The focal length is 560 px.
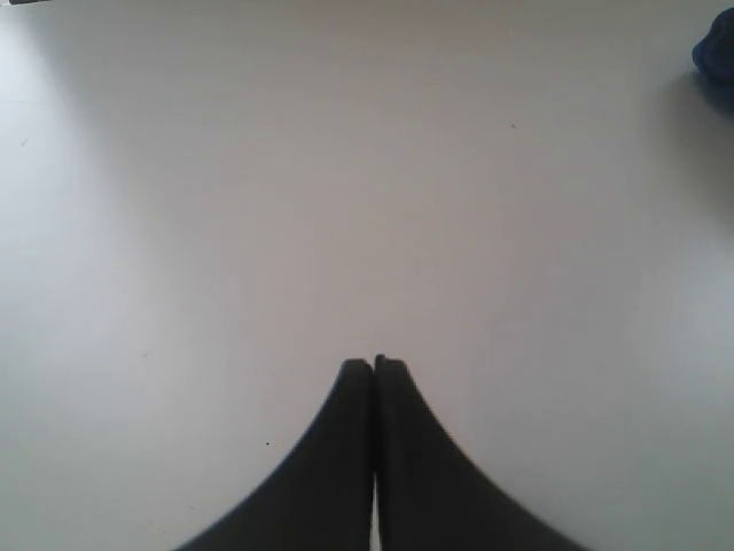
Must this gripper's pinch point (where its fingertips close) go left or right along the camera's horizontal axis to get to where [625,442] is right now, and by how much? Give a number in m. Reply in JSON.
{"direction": "right", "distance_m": 0.105}

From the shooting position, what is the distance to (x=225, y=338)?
0.287m

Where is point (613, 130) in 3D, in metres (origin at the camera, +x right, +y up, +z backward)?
(0.171, 0.082, -0.392)

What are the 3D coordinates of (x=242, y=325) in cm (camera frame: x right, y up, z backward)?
(-6.3, -3.9, -29.2)

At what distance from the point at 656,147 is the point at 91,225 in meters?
0.367

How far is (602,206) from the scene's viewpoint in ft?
1.115

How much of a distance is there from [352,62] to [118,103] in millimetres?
197

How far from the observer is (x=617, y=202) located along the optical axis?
13.40 inches

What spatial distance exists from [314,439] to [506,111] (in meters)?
0.377

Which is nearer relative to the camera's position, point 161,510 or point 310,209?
point 161,510

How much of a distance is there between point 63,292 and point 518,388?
0.816 ft

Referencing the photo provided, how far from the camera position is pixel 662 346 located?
265 mm

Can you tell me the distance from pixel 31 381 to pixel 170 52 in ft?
1.155

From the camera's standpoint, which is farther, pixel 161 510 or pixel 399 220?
pixel 399 220

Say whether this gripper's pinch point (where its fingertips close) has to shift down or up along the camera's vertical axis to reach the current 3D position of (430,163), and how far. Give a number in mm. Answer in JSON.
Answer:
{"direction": "up", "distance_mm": 90}

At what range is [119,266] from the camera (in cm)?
33.0

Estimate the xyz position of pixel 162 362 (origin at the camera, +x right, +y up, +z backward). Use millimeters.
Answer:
(-99, -55, -279)

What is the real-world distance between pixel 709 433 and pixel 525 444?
7.4 cm

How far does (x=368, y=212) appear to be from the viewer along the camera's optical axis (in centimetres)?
35.1

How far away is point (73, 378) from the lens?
0.904 ft

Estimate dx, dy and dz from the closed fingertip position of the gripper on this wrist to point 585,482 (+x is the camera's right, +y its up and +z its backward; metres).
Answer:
(0.084, -0.059, -0.102)

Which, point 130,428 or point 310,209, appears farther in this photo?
point 310,209

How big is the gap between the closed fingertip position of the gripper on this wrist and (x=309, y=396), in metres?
0.146

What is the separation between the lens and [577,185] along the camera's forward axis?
1.166 feet

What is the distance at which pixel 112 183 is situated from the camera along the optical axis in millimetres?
386
